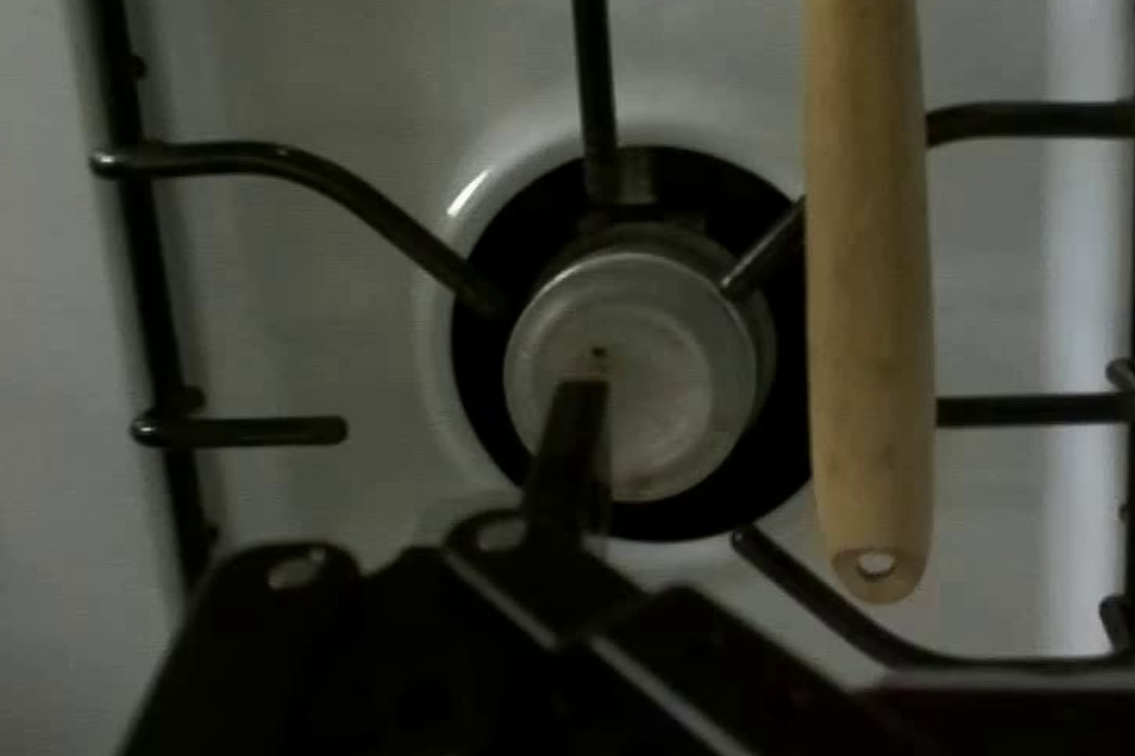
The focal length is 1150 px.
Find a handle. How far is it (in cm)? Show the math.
Location: (866, 116)
Edge pixels: (805, 167), (924, 164)
Apparent span = √((924 - 805)² + (167 - 164)²) = 119 px
Physical span ≈ 2.1 cm
Distance from the camera = focal length × physical span / apparent span = 1150 × 2.1 / 119 = 20.3 cm
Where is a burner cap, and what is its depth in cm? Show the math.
Location: (630, 320)
Edge pixels: (535, 293), (751, 424)
Apparent span = √((751 - 535)² + (424 - 293)²) = 253 px
Physical span ≈ 6.0 cm
Distance from the camera = focal length × physical span / apparent span = 1150 × 6.0 / 253 = 27.3 cm
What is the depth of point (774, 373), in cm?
28.1
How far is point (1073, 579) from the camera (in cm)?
28.3
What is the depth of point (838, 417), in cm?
21.5
